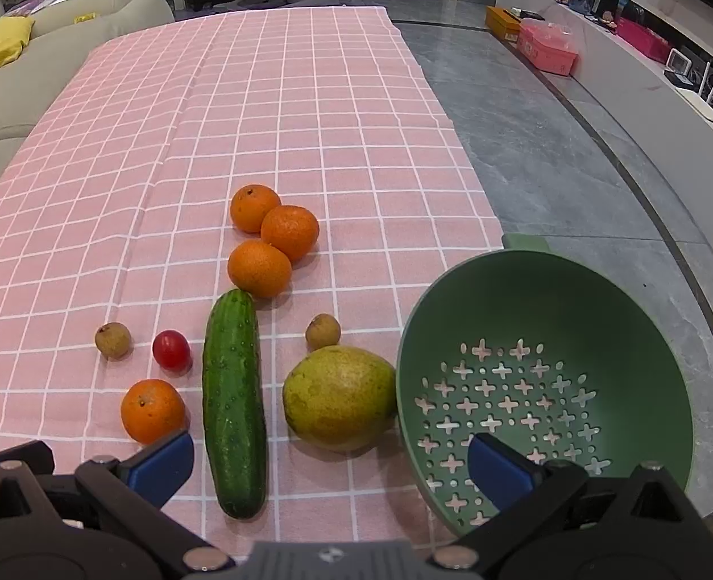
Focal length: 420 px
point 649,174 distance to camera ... 120.8 cm
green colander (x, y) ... 543,389
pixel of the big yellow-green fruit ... 338,400
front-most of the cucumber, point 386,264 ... the cucumber
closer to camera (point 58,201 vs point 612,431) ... point 612,431
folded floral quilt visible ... no
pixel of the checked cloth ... 53,269
